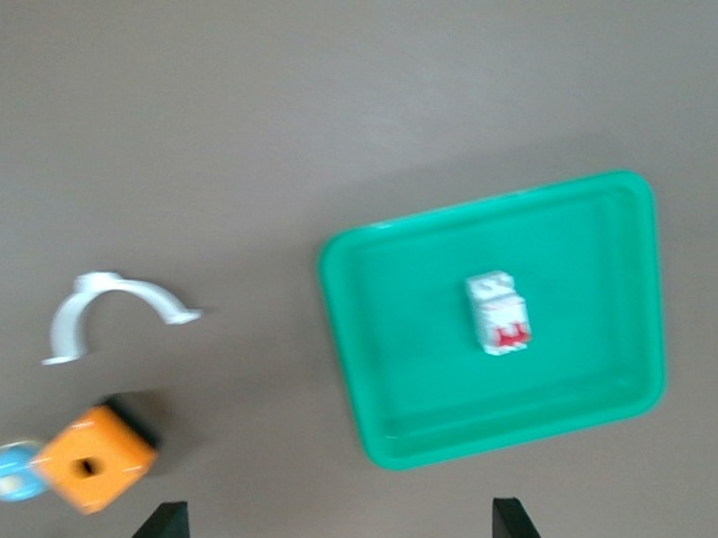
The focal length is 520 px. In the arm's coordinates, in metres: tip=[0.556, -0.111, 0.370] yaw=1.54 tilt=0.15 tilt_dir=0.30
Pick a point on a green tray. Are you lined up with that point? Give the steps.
Green tray: at (345, 280)
Going straight down, the gripper lands at: (342, 289)
Offset right in the image ≈ 0.004 m
Offset up in the image ≈ 0.008 m
Image right, in the arm's axes = (cos(yaw), sin(yaw)) = (cos(1.54), sin(1.54)) = (0.031, 1.000)
Image up, in the arm's axes = (-sin(yaw), cos(yaw)) = (-1.000, 0.031)
Move = offset right × image right + offset up × image up = 0.004 × (0.031, 1.000) + 0.008 × (-1.000, 0.031) = (-0.008, 0.004) m
New position = tip + move = (0.556, -0.111) + (-0.008, 0.004) = (0.548, -0.107) m
Length of the move = √((-0.008)² + 0.004²) = 0.009 m
Lined up (within 0.02 m)? 0.009 < 0.02, so yes
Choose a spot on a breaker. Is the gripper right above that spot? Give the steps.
Breaker: at (498, 313)
Going straight down, the gripper lands at: (342, 289)
Offset right in the image ≈ 0.146 m
Offset up in the image ≈ -0.018 m
Image right, in the arm's axes = (cos(yaw), sin(yaw)) = (cos(1.54), sin(1.54)) = (0.031, 1.000)
Image up, in the arm's axes = (-sin(yaw), cos(yaw)) = (-1.000, 0.031)
Move = offset right × image right + offset up × image up = 0.146 × (0.031, 1.000) + (-0.018) × (-1.000, 0.031) = (0.023, 0.145) m
New position = tip + move = (0.556, -0.111) + (0.023, 0.145) = (0.579, 0.034) m
Length of the move = √(0.023² + 0.145²) = 0.147 m
Lined up (within 0.02 m)? 0.147 ≥ 0.02, so no
